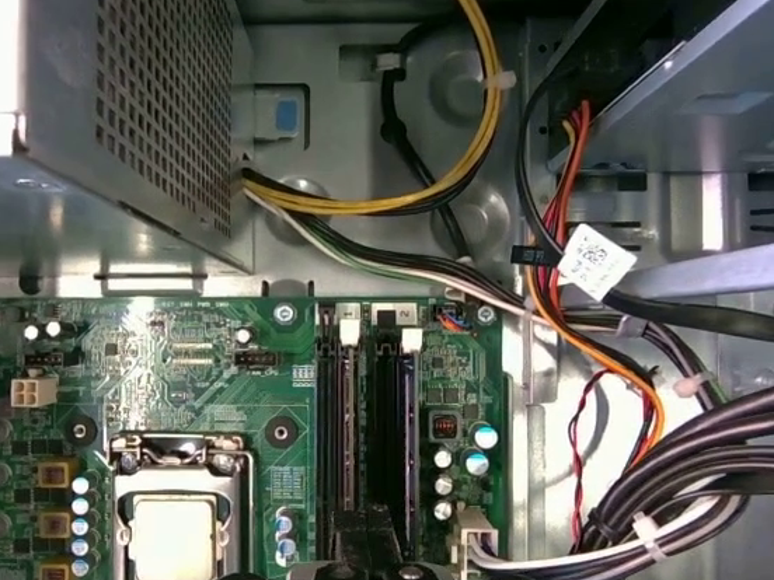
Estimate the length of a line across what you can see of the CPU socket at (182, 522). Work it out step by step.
Real span ≈ 4.9 cm
Endpoints: (114, 525), (253, 520)
Span in pixels = sqrt((253 - 114)^2 + (525 - 520)^2) = 139 px
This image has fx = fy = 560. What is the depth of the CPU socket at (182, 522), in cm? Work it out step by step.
Depth = focal length * real span / span in pixels = 560 * 4.9 / 139 = 19.7 cm
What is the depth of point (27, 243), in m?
0.133
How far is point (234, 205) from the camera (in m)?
0.182
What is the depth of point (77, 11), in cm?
7.6
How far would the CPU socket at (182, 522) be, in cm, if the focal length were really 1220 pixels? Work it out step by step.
Depth = focal length * real span / span in pixels = 1220 * 4.9 / 139 = 43.0 cm
